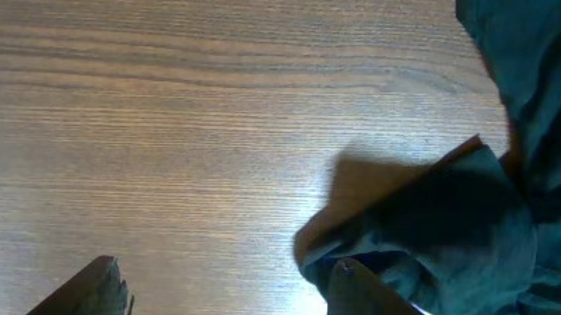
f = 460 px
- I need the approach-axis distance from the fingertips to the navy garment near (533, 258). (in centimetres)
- 13.7 centimetres
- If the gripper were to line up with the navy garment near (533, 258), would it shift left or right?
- right
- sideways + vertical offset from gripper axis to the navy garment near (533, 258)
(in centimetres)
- right by 18.2 centimetres and down by 11.6 centimetres
